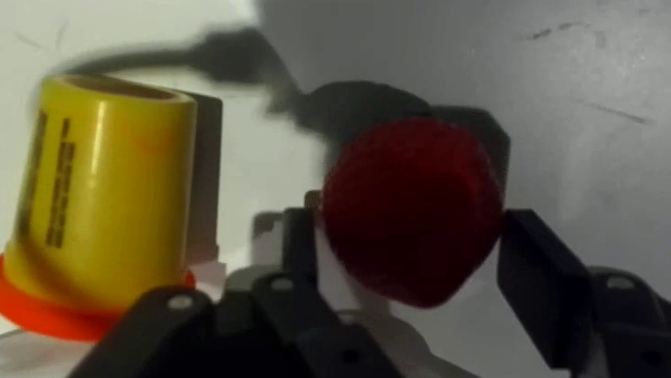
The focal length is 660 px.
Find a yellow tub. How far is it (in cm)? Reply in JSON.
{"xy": [106, 189], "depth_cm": 15.1}
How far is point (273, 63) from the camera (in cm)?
18.1
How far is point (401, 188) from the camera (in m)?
0.149
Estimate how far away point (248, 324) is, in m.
0.120
